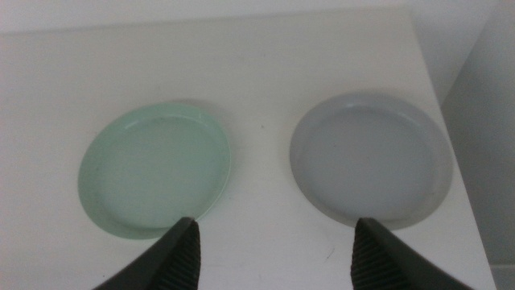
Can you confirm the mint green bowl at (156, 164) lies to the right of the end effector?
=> no
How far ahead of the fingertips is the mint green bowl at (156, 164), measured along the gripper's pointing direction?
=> 324 millimeters
